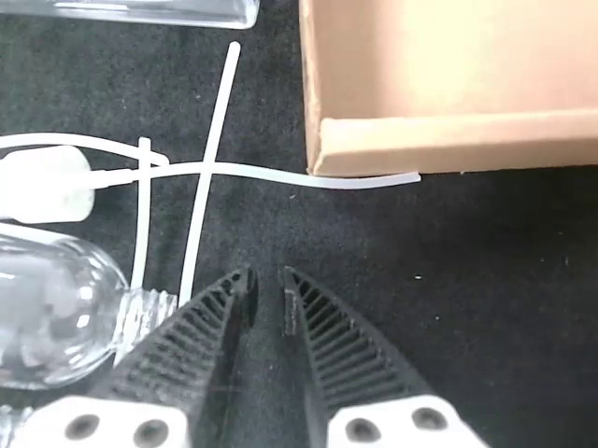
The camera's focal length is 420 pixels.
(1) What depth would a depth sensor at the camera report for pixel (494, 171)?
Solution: 6.3 inches.
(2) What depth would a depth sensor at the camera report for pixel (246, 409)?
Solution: 6.2 inches.
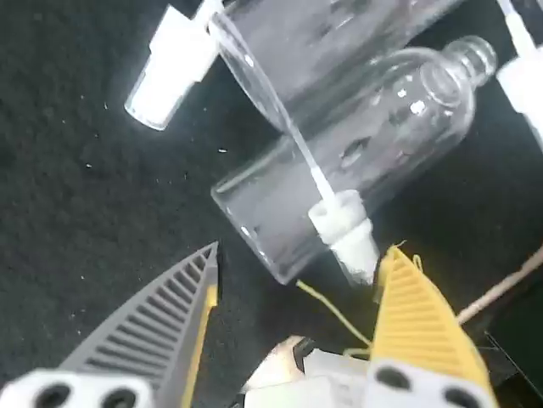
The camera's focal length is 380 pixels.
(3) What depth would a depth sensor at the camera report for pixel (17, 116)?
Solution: 7.0 inches.
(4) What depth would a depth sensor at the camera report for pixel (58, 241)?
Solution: 7.6 inches.
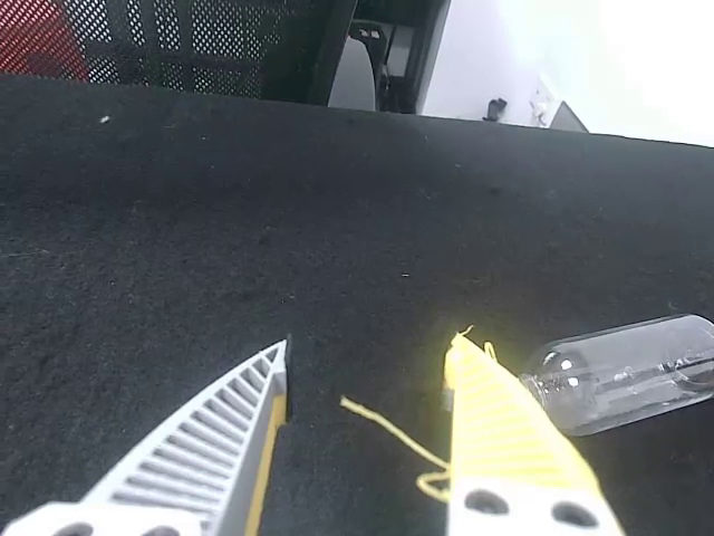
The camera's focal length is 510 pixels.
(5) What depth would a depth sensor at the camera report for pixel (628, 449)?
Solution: 9.2 inches.
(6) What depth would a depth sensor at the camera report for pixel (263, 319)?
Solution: 10.3 inches.
